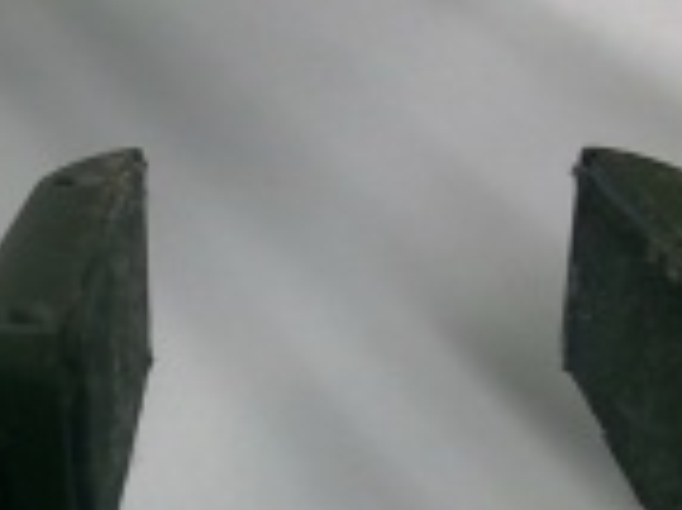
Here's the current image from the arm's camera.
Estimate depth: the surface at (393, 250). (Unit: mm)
203 mm.
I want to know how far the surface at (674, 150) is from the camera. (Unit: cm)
19.9 cm.
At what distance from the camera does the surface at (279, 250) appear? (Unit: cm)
20.9 cm.
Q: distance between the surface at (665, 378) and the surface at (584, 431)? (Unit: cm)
9.5 cm.
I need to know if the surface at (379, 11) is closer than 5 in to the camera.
No.
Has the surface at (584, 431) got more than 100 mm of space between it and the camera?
Yes.
